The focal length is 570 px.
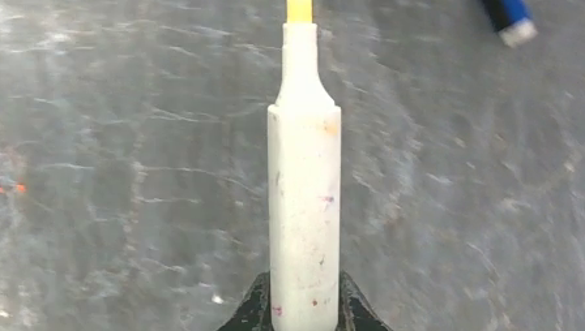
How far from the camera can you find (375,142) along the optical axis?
0.783ft

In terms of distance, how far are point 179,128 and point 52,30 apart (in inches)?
2.05

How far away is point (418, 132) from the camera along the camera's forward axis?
0.247 m

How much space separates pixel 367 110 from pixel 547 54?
0.108 meters

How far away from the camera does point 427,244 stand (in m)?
0.243

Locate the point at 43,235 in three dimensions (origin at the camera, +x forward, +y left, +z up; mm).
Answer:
(188, 82, -23)

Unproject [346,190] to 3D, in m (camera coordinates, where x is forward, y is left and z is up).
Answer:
(0.231, -0.022, -0.011)

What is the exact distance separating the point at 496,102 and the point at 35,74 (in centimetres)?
19.5

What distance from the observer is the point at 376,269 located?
0.762 ft

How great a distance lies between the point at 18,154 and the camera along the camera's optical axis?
0.620 feet

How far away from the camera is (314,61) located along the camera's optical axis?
9.3cm

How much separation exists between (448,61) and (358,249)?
0.096 metres

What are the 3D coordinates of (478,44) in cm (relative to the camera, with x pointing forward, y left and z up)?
(26.4, -8.6, 5.5)

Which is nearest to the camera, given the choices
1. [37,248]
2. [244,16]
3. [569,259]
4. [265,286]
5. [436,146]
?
[265,286]

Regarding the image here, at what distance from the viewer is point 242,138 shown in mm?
217

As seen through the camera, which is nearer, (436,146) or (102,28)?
(102,28)

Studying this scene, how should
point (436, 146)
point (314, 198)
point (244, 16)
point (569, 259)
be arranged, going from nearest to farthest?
1. point (314, 198)
2. point (244, 16)
3. point (436, 146)
4. point (569, 259)

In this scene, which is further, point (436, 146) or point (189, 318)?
point (436, 146)

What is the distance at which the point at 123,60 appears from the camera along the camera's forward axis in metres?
0.205

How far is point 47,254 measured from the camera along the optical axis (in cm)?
18.8

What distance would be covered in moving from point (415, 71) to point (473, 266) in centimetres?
9.1

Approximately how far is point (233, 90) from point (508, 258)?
14.9cm

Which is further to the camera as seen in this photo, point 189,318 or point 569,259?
point 569,259
